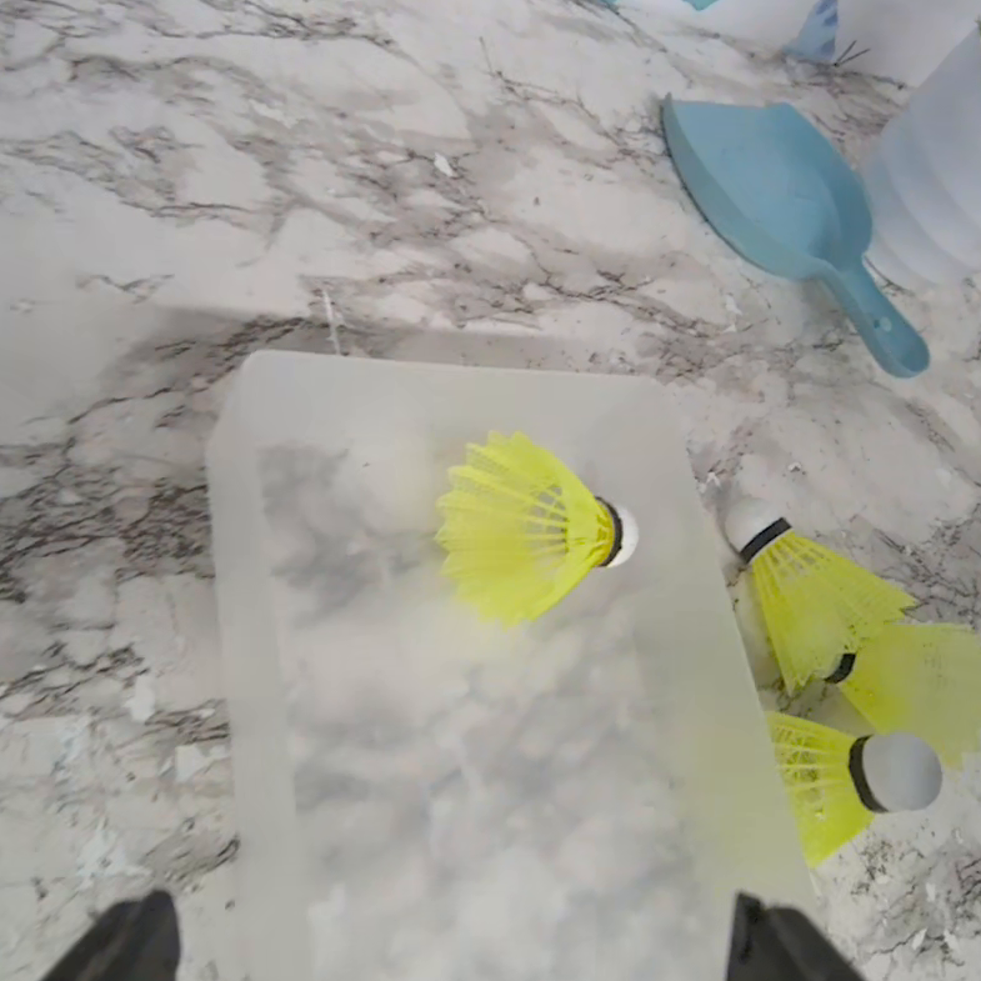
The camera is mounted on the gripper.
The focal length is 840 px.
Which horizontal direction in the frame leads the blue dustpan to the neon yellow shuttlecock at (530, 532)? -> left
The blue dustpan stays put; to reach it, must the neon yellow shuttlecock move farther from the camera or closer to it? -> farther
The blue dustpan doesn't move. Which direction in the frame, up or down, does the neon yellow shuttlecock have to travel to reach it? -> up
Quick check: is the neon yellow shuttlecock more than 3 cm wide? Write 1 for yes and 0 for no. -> 1
